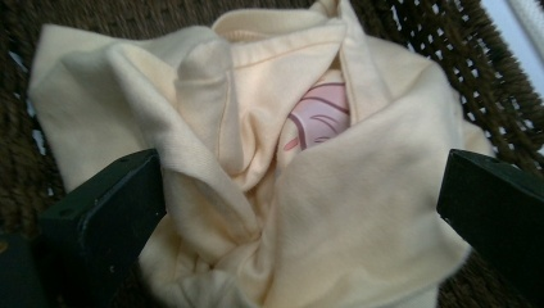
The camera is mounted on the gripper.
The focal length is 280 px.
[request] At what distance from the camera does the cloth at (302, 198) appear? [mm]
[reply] roughly 103mm
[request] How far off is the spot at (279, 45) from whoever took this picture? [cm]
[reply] roughly 14.1cm
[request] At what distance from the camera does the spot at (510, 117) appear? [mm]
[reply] roughly 161mm
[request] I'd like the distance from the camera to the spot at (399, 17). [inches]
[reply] roughly 8.3in
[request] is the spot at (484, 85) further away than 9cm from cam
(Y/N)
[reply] Y
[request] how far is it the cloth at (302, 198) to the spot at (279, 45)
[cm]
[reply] roughly 8.1cm
